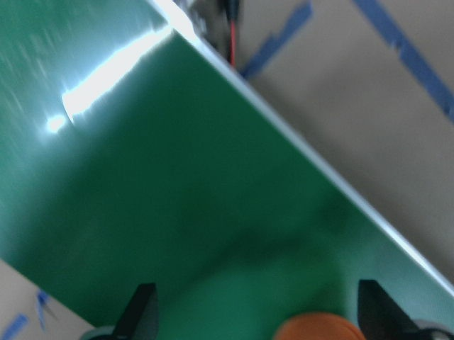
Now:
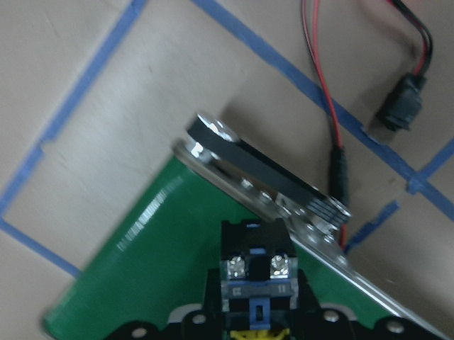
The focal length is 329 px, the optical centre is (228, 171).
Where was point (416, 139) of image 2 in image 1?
out of view
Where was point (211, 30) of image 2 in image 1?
out of view
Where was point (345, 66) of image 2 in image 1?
out of view
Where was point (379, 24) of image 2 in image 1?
out of view
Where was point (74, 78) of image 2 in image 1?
out of view
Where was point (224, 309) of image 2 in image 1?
moved
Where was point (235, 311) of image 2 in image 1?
moved
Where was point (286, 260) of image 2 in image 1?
moved
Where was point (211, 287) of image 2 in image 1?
on the gripper
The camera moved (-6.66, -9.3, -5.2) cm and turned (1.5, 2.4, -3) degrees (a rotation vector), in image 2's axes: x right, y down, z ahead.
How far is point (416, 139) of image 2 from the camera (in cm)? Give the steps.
In image 1: out of view, so can't triangulate
Depth ≈ 23.2 cm
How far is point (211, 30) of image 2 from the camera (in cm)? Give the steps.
In image 1: out of view, so can't triangulate
Depth ≈ 21.5 cm
